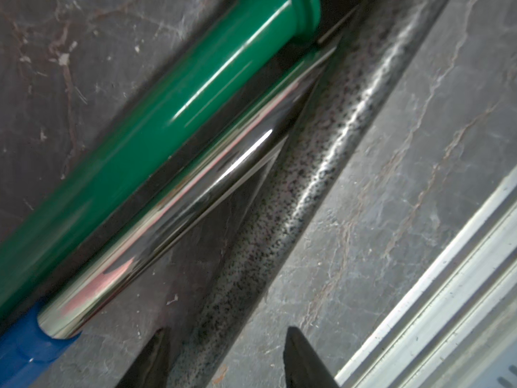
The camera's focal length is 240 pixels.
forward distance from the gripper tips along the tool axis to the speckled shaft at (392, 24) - 0.022m
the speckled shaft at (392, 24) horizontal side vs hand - right
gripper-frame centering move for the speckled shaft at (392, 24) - right by 0.048m, then up by 0.101m
